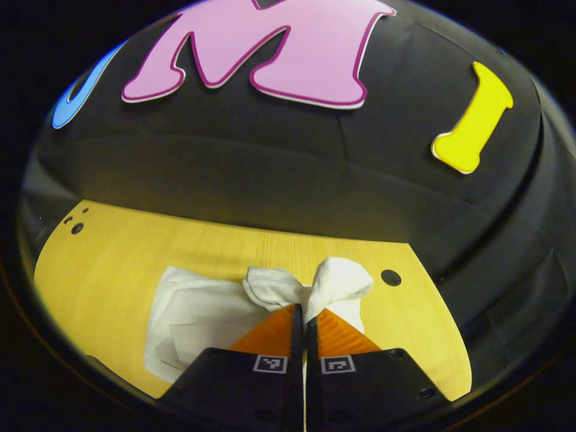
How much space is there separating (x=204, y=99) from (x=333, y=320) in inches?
11.21

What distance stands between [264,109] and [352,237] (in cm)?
35.7

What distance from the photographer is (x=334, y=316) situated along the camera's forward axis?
11.3 cm

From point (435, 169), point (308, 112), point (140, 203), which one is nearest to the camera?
point (308, 112)

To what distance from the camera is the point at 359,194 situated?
0.989 feet

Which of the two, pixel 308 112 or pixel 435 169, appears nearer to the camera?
pixel 308 112

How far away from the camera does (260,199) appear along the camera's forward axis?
31.6cm

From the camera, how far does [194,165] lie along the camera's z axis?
25.8 centimetres

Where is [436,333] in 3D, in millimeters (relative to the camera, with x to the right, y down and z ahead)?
(314, 292, 243)

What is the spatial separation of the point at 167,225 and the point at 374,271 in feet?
1.612

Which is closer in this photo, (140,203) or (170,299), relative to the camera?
(170,299)

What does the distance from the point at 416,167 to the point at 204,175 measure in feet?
1.097

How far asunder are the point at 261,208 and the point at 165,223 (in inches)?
10.15

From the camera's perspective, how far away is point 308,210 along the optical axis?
33.5 cm

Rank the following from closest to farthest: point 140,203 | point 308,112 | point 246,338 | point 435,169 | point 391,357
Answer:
point 391,357, point 246,338, point 308,112, point 435,169, point 140,203

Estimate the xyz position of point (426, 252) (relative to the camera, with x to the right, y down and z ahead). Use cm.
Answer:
(42.5, 12.6, 47.3)

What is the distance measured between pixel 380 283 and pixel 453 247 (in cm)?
35.0

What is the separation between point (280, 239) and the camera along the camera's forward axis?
420 millimetres

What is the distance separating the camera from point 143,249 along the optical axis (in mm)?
320

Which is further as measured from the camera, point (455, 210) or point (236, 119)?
point (455, 210)

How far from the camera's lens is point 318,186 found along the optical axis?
11.40 inches

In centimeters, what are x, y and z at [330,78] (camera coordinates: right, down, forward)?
(4.3, -17.7, 15.9)

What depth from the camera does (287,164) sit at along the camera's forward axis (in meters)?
0.260
